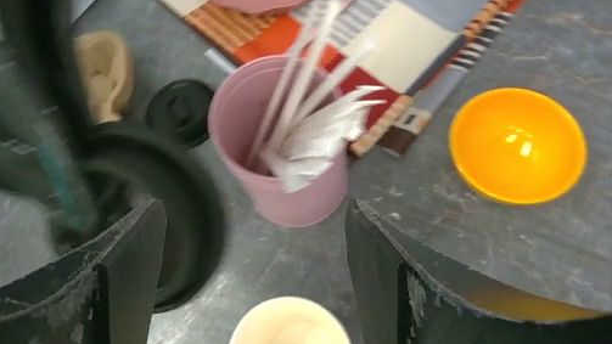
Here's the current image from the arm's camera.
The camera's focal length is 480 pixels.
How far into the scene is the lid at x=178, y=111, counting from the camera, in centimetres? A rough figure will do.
55

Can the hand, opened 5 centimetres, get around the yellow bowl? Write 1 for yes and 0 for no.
0

